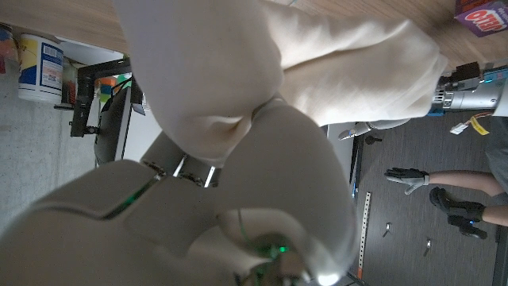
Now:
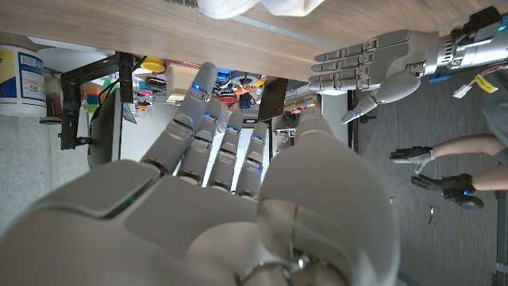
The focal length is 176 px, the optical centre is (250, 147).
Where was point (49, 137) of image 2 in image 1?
[61, 120]
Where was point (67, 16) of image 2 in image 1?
[89, 24]
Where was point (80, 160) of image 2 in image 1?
[87, 144]
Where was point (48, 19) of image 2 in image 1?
[72, 24]
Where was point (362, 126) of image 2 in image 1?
[367, 147]
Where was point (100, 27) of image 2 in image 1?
[118, 35]
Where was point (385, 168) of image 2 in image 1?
[386, 192]
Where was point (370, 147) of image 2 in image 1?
[373, 169]
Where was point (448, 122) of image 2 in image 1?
[454, 156]
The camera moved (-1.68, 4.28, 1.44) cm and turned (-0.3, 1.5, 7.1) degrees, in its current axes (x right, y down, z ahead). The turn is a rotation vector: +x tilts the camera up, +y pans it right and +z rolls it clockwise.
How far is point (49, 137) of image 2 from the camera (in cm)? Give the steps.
Match in image 1: (61, 120)
Lens distortion: small
With the camera's turn undone = (61, 120) rotated by (0.3, -1.5, -7.1) degrees = (49, 143)
Disparity in y = 143 - 137 = 6 px, too small to triangulate
Depth by eye ≈ 115.7 cm
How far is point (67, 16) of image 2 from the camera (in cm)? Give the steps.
Match in image 1: (89, 24)
Lens distortion: small, but non-square pixels can throw off triangulation
Depth by eye ≈ 36.1 cm
